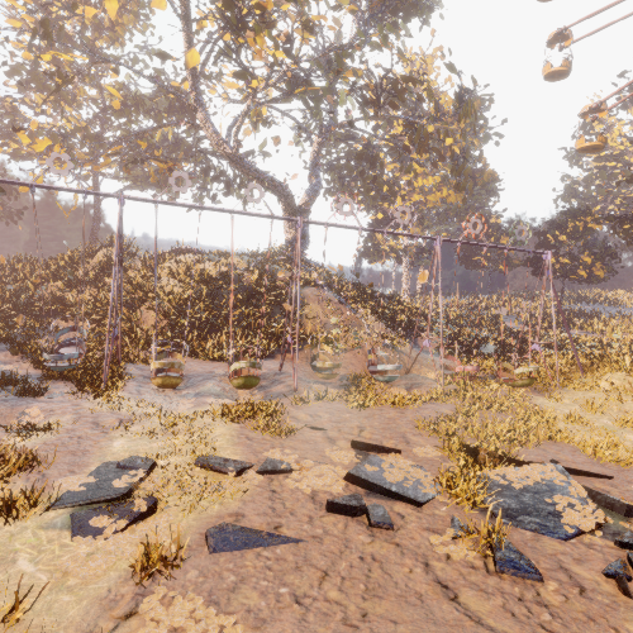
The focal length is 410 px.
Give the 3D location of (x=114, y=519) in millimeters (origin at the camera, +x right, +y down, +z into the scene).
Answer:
(-3064, 3091, 6378)

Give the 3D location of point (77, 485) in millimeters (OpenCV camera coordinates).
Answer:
(-4204, 2980, 7410)

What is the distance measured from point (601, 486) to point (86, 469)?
10.8m

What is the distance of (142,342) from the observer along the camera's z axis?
18.5 m

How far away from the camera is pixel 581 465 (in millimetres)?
9889

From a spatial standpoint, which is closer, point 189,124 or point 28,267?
point 189,124

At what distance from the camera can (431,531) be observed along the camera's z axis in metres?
6.83

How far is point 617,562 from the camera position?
607cm

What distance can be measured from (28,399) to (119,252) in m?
5.05

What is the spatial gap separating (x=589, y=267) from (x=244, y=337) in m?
37.6

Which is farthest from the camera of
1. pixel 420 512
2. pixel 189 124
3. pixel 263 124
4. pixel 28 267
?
pixel 263 124

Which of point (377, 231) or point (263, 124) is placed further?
point (263, 124)

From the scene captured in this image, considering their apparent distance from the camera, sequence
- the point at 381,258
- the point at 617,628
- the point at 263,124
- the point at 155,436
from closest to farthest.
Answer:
the point at 617,628 → the point at 155,436 → the point at 263,124 → the point at 381,258

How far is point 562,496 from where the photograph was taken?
25.9 ft

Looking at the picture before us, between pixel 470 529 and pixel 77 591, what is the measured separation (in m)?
5.76

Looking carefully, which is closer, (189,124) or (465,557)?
(465,557)

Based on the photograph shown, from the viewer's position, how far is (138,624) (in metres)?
4.74

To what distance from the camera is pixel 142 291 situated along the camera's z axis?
67.7 ft

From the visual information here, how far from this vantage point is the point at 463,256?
53338 millimetres

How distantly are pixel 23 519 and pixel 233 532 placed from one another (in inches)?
127

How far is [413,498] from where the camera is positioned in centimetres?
761

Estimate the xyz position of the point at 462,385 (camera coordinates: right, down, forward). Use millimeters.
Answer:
(5939, 2774, 16221)

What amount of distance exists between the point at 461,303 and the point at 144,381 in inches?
1691
